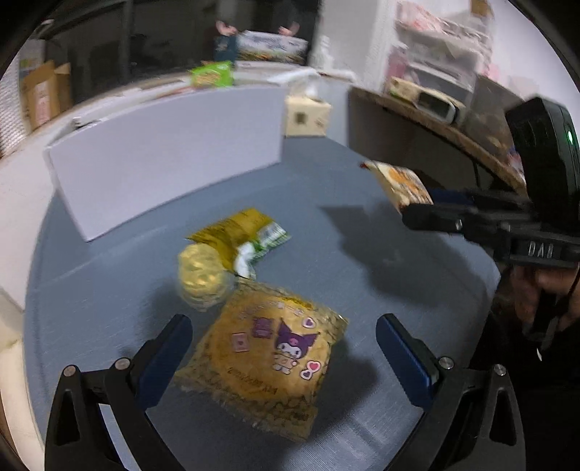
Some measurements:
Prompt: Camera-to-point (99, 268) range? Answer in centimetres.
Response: ~16.1 cm

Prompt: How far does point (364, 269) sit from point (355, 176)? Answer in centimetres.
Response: ~18.4 cm

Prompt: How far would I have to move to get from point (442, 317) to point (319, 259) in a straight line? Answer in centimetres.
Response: ~13.9 cm

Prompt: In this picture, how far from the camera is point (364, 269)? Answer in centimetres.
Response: ~20.1 cm

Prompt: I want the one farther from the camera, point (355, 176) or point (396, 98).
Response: point (396, 98)

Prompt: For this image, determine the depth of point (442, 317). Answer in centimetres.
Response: ~17.2 cm

